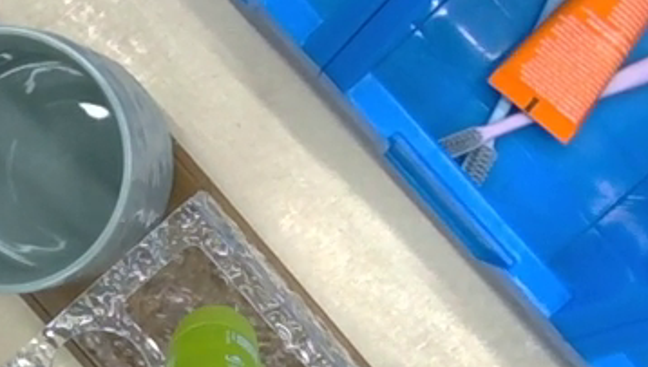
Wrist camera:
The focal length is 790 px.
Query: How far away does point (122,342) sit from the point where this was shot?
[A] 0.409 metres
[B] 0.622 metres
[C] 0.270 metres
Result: C
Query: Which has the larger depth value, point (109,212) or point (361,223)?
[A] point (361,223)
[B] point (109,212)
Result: A
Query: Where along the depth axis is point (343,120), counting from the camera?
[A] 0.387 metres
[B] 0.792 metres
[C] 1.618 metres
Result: A
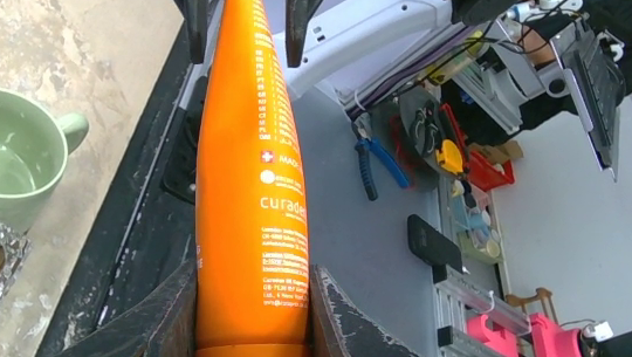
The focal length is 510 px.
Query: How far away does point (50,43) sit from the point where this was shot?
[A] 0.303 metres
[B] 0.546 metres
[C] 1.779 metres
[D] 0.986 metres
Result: B
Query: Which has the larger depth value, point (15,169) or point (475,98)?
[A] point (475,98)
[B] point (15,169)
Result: A
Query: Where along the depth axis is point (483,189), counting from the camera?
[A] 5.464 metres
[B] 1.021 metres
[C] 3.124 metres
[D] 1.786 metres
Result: C
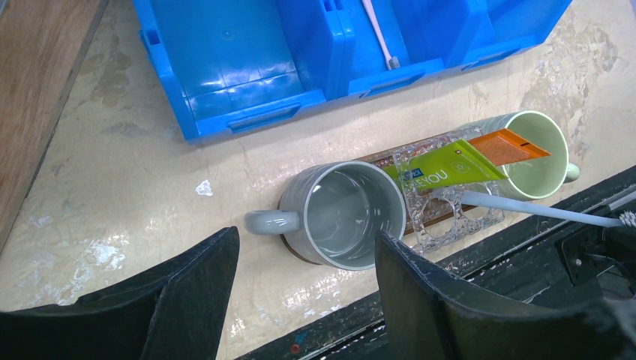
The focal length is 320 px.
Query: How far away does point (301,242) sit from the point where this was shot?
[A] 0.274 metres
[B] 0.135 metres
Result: A
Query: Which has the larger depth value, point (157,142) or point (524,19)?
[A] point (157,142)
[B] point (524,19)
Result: B
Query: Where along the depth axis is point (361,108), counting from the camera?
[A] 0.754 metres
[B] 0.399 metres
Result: B
